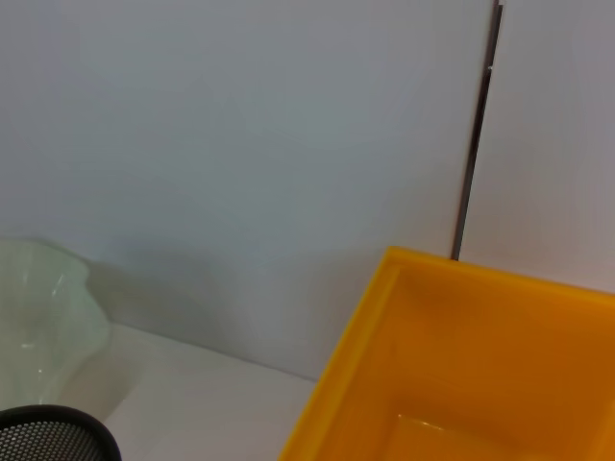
**Which of the two, the spot at pixel (131, 207) or the spot at pixel (537, 129), is further from the camera?
[A] the spot at pixel (537, 129)
[B] the spot at pixel (131, 207)**
[B]

**Which of the two, the spot at pixel (281, 331) or the spot at pixel (311, 189), is further from the camera?
[A] the spot at pixel (281, 331)
[B] the spot at pixel (311, 189)**
[A]

**need distance the spot at pixel (131, 207) to the spot at pixel (311, 189)
[A] 464 mm
[B] 247 mm
[C] 132 mm**
[C]

**Quick sanity check: the spot at pixel (327, 76) more than 400 mm out from the camera?
[A] No
[B] Yes**
[A]

**What's the distance to the spot at pixel (498, 150) from the camera position?
[A] 263 mm
[B] 144 mm
[C] 78 mm
[D] 482 mm**
[A]

**Estimate, in the real 3D scene, the distance from the spot at pixel (502, 303) to the spot at pixel (537, 129).
[A] 130 mm
[B] 84 mm
[C] 55 mm
[D] 200 mm**
[B]

**I'd like the distance from the camera to the spot at pixel (502, 303).
[A] 1355 mm
[B] 619 mm
[C] 129 mm
[D] 282 mm**
[D]

